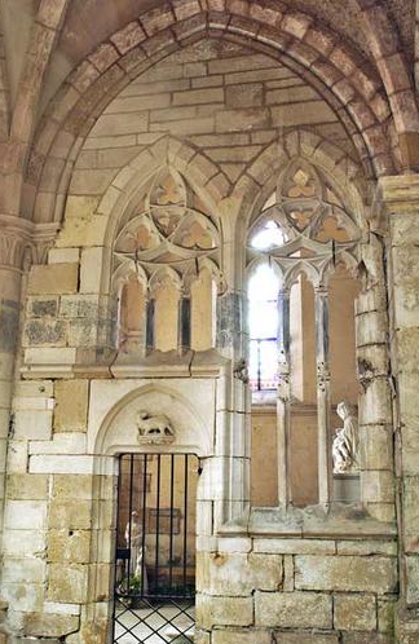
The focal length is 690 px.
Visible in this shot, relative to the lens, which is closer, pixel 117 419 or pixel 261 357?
pixel 117 419

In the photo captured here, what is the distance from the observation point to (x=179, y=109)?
6084 millimetres

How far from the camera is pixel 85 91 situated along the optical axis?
5942mm

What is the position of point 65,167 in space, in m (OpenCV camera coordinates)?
(-1.24, -1.33, 5.98)

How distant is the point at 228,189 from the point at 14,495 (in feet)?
9.98

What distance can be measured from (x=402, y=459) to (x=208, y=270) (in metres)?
2.34

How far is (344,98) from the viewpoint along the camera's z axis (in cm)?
546

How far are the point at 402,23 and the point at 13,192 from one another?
328 cm

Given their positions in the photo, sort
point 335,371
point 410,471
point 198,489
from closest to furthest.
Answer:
point 410,471 → point 198,489 → point 335,371

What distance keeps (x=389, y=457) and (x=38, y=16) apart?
14.4 ft

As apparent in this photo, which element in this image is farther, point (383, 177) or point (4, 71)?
point (4, 71)

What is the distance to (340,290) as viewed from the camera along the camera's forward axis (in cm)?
1001

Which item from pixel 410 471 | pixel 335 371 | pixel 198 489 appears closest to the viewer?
pixel 410 471

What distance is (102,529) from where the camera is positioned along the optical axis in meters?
5.34

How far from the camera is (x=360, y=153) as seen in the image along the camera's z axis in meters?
5.51

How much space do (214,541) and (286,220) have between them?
2.68 m

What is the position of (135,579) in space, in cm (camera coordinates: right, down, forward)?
(-88, 305, 805)

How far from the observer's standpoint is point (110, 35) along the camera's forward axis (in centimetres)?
590

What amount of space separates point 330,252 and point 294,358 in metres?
4.28

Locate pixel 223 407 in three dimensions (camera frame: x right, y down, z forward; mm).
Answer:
(105, 666, 5324)

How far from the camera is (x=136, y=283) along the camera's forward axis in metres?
9.97

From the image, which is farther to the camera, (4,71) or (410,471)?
(4,71)

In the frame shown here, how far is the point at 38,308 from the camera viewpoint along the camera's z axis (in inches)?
227
